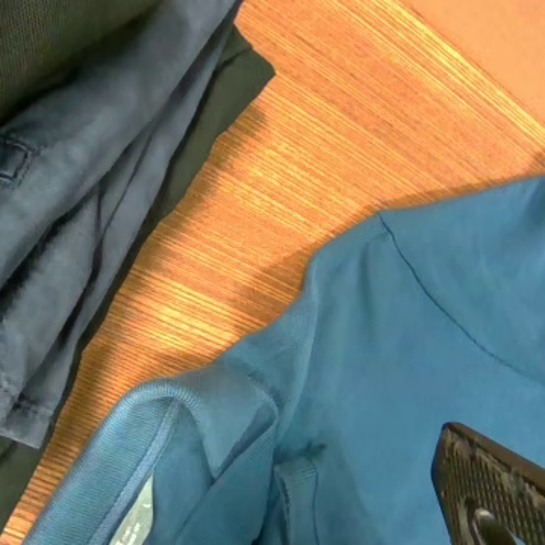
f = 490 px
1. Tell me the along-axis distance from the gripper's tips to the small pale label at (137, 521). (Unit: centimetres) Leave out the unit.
8.6
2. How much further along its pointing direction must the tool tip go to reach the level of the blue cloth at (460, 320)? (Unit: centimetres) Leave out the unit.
19.8
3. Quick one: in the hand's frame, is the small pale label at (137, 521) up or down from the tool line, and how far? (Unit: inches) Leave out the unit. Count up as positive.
-5.4
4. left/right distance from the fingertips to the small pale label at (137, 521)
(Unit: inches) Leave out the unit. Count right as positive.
-1.2
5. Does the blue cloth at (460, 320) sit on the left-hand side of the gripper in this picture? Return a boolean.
False
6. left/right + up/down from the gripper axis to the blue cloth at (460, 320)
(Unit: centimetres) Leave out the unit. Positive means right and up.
16.7, -9.2
